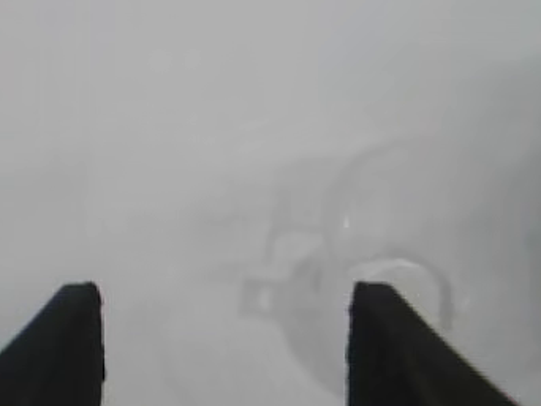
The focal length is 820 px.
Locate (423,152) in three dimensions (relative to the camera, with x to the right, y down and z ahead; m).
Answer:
(0.066, -0.022, 0.357)

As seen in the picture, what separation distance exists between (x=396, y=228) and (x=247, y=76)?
100 millimetres

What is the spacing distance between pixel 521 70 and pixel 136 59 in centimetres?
18.0

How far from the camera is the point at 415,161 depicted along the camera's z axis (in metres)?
0.354

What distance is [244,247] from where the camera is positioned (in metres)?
0.325

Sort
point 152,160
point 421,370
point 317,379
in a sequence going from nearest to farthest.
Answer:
point 421,370
point 317,379
point 152,160

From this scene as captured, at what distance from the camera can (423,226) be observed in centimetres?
33.6

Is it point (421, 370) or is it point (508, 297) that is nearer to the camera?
point (421, 370)

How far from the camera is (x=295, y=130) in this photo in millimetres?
359

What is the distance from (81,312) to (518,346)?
237mm

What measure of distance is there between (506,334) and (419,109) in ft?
0.357

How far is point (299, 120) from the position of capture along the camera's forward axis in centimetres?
36.2

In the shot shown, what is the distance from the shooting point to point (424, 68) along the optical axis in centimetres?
38.4

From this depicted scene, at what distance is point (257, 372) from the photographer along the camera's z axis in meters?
0.299

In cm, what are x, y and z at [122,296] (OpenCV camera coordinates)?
(-5.6, 3.5, 31.0)

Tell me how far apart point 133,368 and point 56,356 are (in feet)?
0.676

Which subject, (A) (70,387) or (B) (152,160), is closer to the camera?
(A) (70,387)

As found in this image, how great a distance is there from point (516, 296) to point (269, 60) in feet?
0.495

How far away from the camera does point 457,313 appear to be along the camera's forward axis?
0.316m

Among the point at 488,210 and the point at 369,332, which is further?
the point at 488,210

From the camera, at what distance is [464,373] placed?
9.7 centimetres

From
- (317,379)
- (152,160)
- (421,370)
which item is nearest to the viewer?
(421,370)

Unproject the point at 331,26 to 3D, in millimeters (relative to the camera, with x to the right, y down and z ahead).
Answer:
(30, -86, 396)
